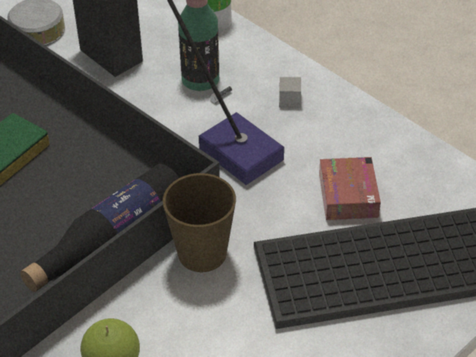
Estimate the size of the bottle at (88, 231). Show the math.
Physical span ≈ 23.5 cm
Edges: (23, 280), (172, 170)
Apparent span = √((172 − 23)² + (280 − 170)²) = 185 px
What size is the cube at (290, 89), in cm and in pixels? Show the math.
Physical span ≈ 4.3 cm
Edges: (290, 77), (290, 107)
Apparent span = 107 − 77 = 30 px
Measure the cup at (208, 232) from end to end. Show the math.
Physical span ≈ 12.0 cm
Edges: (192, 174), (218, 266)
Apparent span = √((218 − 192)² + (266 − 174)²) = 96 px
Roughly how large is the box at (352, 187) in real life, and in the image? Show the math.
Physical span ≈ 7.2 cm
Edges: (321, 189), (377, 187)
Apparent span = √((377 − 321)² + (189 − 187)²) = 56 px
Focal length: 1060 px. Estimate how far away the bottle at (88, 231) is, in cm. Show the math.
Distance from the camera = focal length × physical span / apparent span = 1060 × 23.5 / 185 = 134.6 cm
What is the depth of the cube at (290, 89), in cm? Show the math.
Distance from the camera = focal length × physical span / apparent span = 1060 × 4.3 / 30 = 151.9 cm
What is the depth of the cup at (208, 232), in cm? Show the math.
Distance from the camera = focal length × physical span / apparent span = 1060 × 12.0 / 96 = 132.5 cm
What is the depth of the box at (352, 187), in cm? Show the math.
Distance from the camera = focal length × physical span / apparent span = 1060 × 7.2 / 56 = 136.3 cm
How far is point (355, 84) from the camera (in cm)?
248.5
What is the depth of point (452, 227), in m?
1.333
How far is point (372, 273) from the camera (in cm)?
128.3
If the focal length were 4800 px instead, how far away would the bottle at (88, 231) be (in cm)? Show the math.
Distance from the camera = focal length × physical span / apparent span = 4800 × 23.5 / 185 = 609.7 cm
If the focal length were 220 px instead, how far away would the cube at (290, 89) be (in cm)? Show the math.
Distance from the camera = focal length × physical span / apparent span = 220 × 4.3 / 30 = 31.5 cm
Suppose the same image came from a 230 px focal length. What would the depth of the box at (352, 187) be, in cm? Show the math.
Distance from the camera = focal length × physical span / apparent span = 230 × 7.2 / 56 = 29.6 cm
